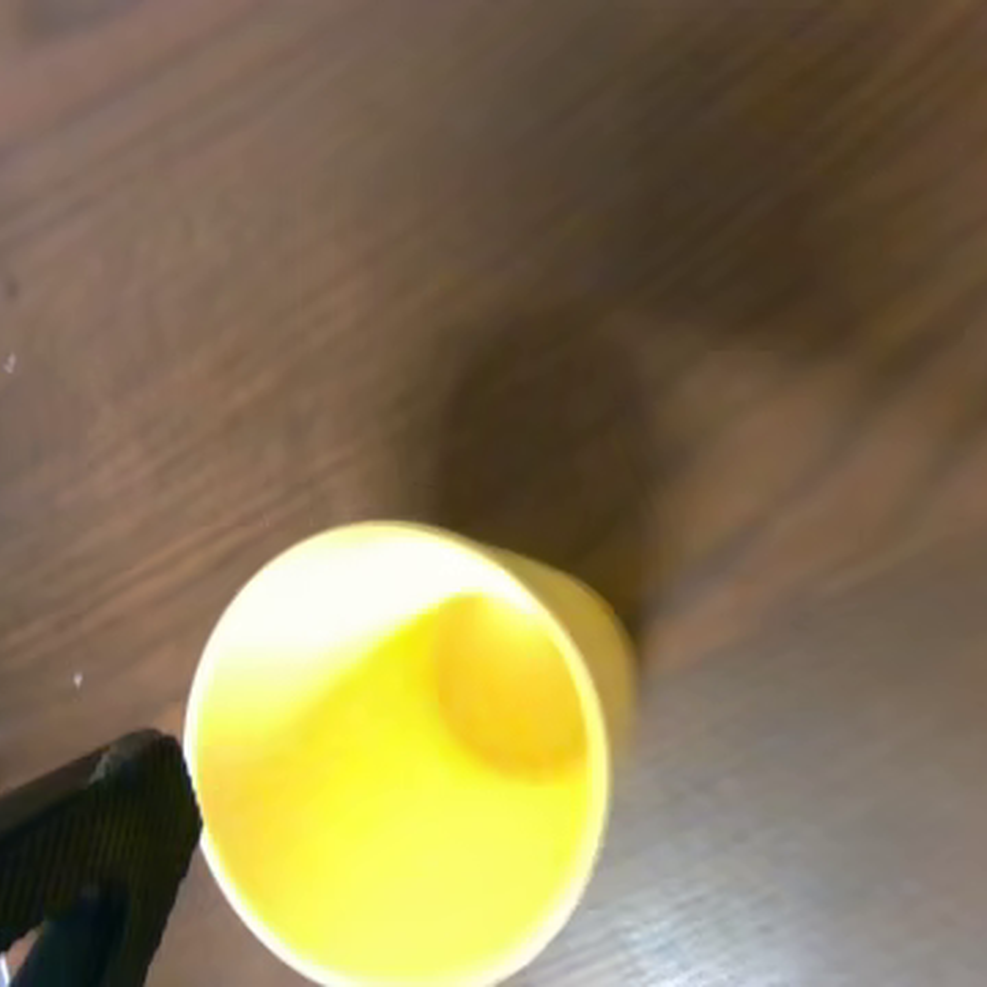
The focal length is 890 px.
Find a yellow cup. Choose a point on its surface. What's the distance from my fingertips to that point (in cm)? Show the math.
Where the fingertips would meet: at (604, 816), depth ≈ 9.5 cm
Yellow cup: at (409, 700), depth ≈ 21.8 cm
Forward = object depth − fingertip depth = 21.8 − 9.5 = 12.3 cm
Right of the fingertips ≈ -4.8 cm
Down from the fingertips ≈ 1.7 cm
Straight-line distance = √(forward² + right² + down²) = √(12.3² + (-4.8)² + 1.7²) = 13.3 cm
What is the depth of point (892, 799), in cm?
21.1
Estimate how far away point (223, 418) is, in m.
0.25
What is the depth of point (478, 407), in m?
0.24
